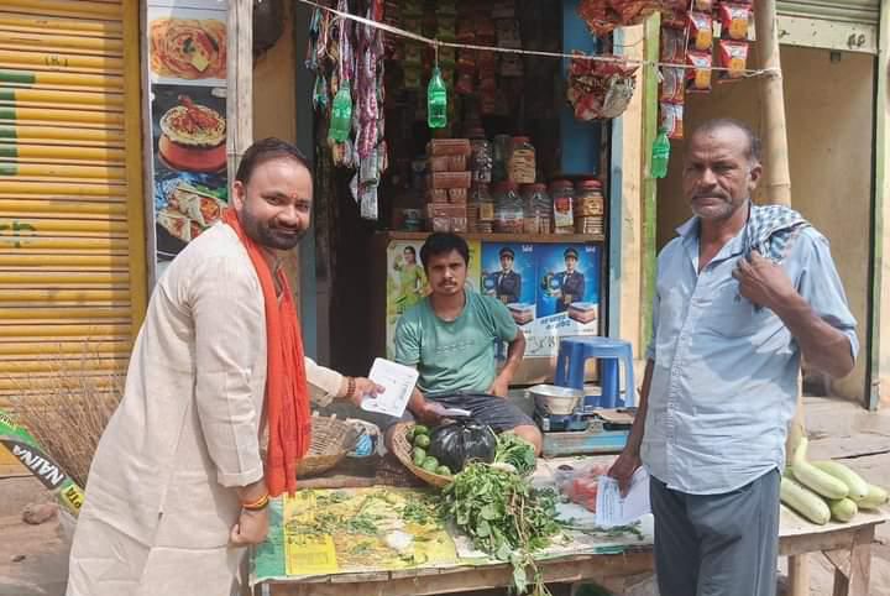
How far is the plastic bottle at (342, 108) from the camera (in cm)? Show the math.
Opposite edges: (344, 81), (338, 143)
Physical size ≈ 30.8 cm
Size in the image = √((344 − 338)² + (143 − 81)²) = 62 px
Focal length ≈ 710 px
Depth = focal length × physical size / size in the image = 710 × 30.8 / 62 = 352.7 cm
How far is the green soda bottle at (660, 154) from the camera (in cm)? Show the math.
Opposite edges: (662, 130), (659, 178)
Physical size ≈ 30.5 cm
Size in the image = √((662 − 659)² + (178 − 130)²) = 48 px
Depth = focal length × physical size / size in the image = 710 × 30.5 / 48 = 451.1 cm
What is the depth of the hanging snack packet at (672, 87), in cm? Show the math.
Opposite edges: (672, 67), (672, 103)
Physical size ≈ 23.8 cm
Size in the image = 103 − 67 = 36 px
Depth = focal length × physical size / size in the image = 710 × 23.8 / 36 = 469.4 cm
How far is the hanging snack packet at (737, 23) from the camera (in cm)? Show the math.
Opposite edges: (736, 2), (736, 40)
Physical size ≈ 23.6 cm
Size in the image = 40 − 2 = 38 px
Depth = focal length × physical size / size in the image = 710 × 23.6 / 38 = 440.9 cm
